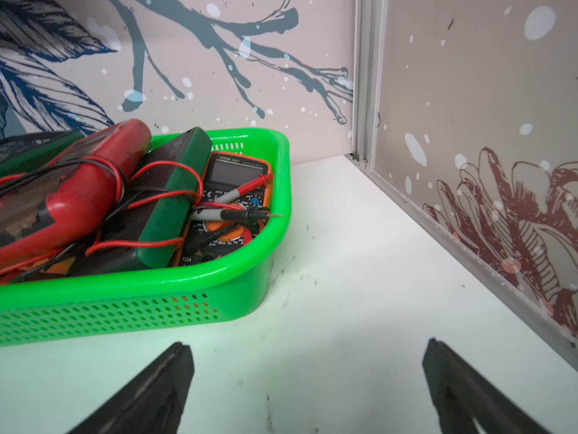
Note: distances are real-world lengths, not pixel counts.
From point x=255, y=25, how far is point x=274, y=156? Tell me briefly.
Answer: Somewhere around 25.2 centimetres.
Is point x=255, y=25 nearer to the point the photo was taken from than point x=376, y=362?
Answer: No.
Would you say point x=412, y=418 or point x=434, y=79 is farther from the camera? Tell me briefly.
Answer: Point x=434, y=79, it's more distant.
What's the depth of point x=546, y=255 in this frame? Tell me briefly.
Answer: Roughly 23.4 centimetres.
